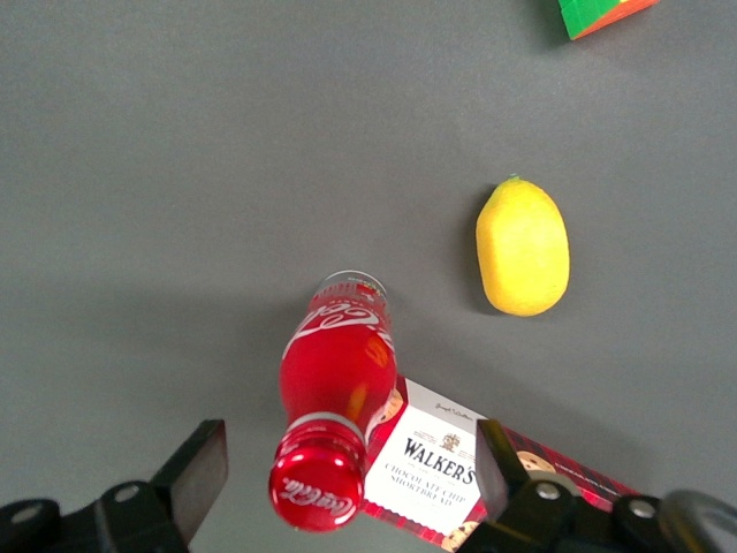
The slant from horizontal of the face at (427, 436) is 4 degrees.
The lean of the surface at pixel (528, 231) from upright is 77 degrees.
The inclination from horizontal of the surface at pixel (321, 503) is 2 degrees.
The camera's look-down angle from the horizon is 78 degrees.
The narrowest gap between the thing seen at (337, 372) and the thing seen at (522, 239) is 59 mm.
